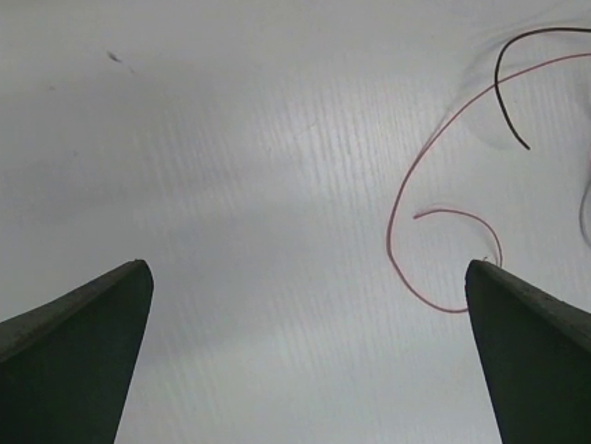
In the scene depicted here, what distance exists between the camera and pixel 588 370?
0.272 feet

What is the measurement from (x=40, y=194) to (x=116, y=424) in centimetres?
17.8

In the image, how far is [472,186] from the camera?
0.30m

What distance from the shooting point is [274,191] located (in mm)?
286

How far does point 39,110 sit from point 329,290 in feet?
0.57

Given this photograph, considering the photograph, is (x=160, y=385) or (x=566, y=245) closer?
(x=160, y=385)

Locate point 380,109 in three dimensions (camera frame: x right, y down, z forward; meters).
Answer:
(0.044, -0.060, 0.288)

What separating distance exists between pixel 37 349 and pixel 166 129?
0.646 ft

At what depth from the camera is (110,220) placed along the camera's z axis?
27.6 cm

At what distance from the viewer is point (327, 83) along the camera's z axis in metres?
0.28

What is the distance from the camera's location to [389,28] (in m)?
0.28

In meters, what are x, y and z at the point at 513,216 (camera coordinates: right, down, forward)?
(0.124, -0.003, 0.308)

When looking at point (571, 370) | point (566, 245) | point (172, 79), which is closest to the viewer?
point (571, 370)

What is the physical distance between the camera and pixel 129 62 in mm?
267

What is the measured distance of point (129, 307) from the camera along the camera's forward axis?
135 millimetres

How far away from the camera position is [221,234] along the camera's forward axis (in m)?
0.28

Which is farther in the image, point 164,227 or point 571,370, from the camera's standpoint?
point 164,227

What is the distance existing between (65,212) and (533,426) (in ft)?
0.79

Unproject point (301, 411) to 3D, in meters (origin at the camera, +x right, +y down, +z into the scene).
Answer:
(0.002, 0.108, 0.305)

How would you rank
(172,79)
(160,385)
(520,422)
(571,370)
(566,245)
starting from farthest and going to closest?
(566,245), (160,385), (172,79), (520,422), (571,370)

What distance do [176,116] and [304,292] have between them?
0.12 meters

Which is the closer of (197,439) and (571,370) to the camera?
(571,370)

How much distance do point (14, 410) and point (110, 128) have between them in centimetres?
20.7
